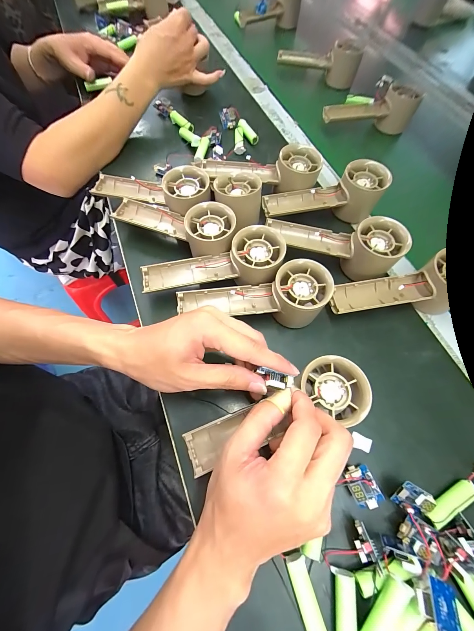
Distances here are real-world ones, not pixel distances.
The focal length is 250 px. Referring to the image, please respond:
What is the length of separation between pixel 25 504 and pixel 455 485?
1.292ft

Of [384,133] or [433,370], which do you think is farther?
[384,133]

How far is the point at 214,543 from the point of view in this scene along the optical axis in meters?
0.165

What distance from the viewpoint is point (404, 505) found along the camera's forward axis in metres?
0.207

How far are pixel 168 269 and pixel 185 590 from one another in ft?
0.876

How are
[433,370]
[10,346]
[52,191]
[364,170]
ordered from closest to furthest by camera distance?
1. [10,346]
2. [433,370]
3. [364,170]
4. [52,191]

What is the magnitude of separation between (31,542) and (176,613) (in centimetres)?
17.2

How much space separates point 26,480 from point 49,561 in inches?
3.47

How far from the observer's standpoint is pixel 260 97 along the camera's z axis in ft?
1.608

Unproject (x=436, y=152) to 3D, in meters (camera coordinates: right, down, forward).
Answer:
(0.398, -0.325, 0.501)

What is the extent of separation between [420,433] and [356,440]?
0.221ft

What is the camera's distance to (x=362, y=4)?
93.8 centimetres

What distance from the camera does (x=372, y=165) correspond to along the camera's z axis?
32.2cm

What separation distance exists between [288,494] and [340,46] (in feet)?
2.352

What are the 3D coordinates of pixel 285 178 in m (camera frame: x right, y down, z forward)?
(0.064, -0.181, 0.332)

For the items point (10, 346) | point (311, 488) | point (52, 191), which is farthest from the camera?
point (52, 191)

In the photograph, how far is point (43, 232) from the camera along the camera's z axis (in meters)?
0.534

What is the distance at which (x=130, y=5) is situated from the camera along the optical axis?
59.6 centimetres

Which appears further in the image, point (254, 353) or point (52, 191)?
point (52, 191)

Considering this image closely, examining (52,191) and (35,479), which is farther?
(52,191)

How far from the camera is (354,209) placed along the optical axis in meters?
0.333

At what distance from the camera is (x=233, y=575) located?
0.547ft

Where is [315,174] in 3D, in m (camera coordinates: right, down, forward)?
(0.101, -0.181, 0.325)
